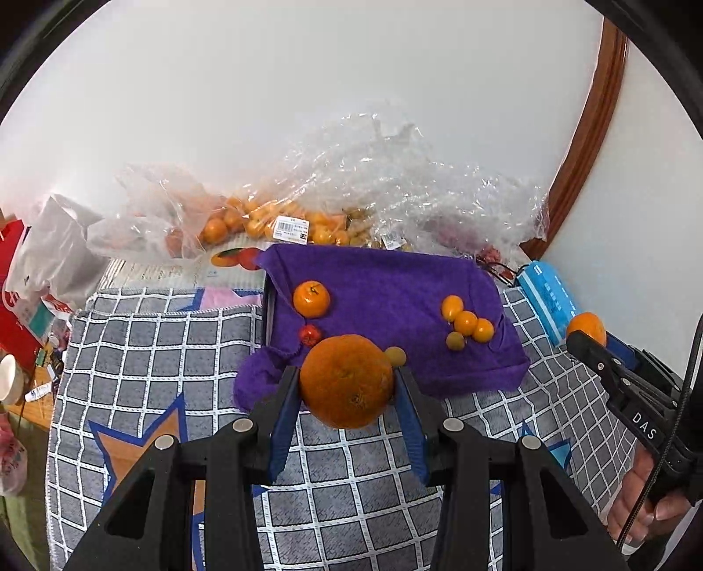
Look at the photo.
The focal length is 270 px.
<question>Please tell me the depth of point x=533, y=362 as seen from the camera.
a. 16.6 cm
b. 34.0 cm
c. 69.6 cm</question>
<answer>b.</answer>
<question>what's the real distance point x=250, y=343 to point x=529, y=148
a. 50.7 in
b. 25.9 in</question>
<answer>b.</answer>
